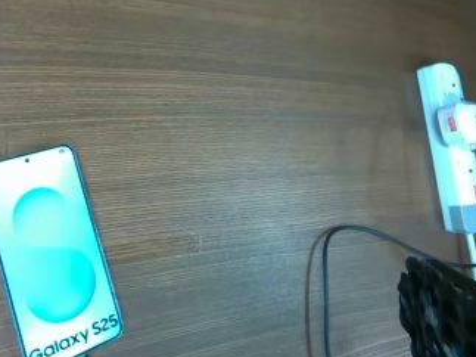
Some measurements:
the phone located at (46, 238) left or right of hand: left
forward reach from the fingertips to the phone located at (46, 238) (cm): 19.0
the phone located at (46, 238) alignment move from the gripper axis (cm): left 10.0 and down 15.5
